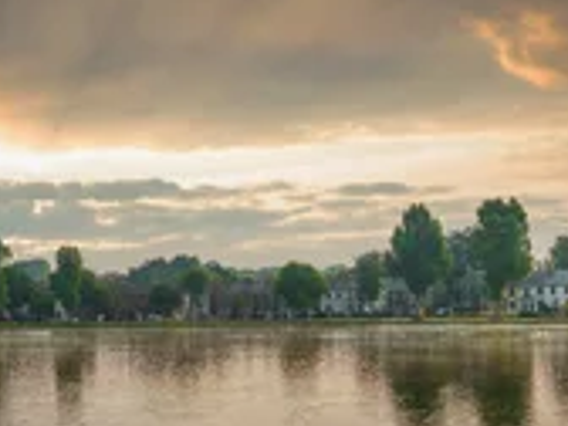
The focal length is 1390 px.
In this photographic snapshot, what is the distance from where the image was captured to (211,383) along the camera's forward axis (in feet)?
229

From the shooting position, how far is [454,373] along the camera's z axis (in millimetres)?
76150

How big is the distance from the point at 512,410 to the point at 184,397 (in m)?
15.1

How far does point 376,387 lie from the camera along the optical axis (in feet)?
217

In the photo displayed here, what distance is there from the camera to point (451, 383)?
6763 centimetres

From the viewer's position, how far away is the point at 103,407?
5564 cm

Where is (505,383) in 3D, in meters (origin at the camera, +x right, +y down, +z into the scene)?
(10.64, 8.24, 67.89)

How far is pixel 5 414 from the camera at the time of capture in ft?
173

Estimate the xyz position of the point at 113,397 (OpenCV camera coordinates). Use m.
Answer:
(-7.52, 8.10, 60.95)

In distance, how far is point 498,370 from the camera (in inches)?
3139

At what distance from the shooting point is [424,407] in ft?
178

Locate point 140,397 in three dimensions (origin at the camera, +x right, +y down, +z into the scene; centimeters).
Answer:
(-634, 811, 6104)

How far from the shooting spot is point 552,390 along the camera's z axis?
208ft

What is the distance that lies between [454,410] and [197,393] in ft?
47.5

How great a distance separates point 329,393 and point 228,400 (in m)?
5.51
